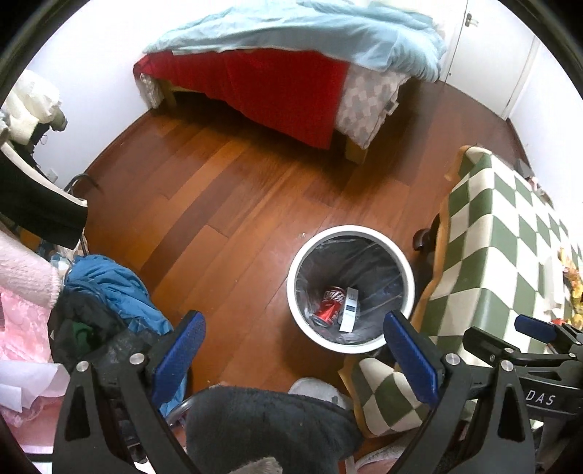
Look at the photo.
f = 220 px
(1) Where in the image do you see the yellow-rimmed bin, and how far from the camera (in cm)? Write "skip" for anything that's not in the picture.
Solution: skip
(2) Where in the image can you see a red cover? Write "skip" for anything that's not in the picture.
Solution: (277, 80)
(3) Say the depth of the white round bin. Tell me briefly. Write "skip" for anything that's not in the picture.
Solution: The depth is 41.5 cm.
(4) distance camera the point at (380, 319)
Tell me briefly.
Solution: It's 45.0 cm away.
